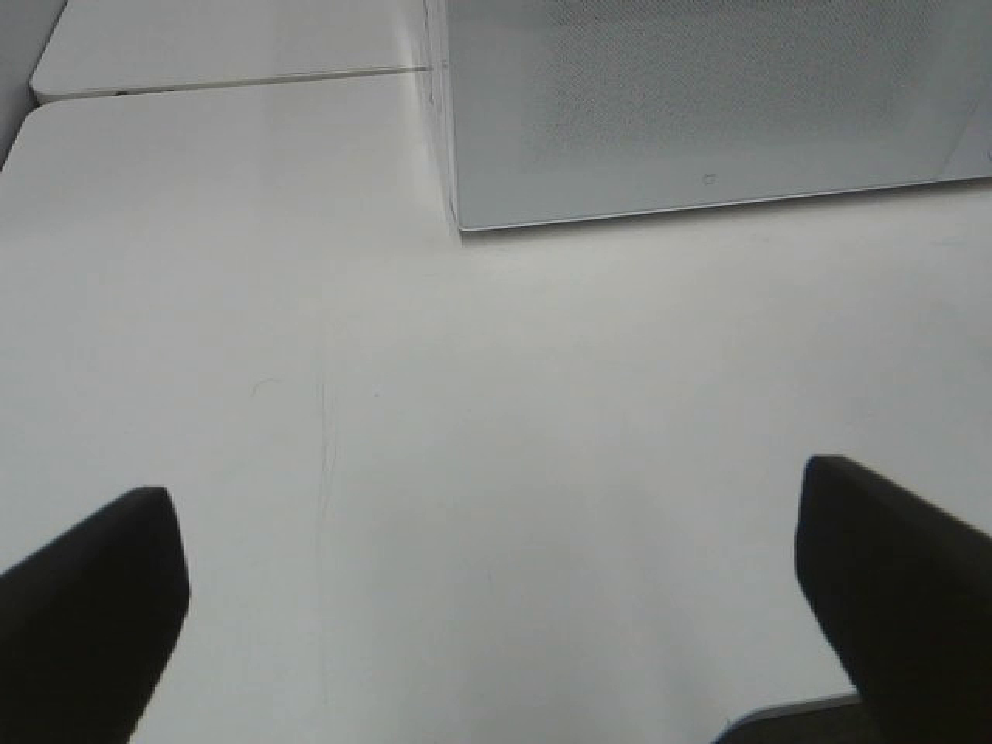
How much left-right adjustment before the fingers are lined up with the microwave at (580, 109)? Right: 0.057 m.
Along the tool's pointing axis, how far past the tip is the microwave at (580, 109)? 0.374 m.
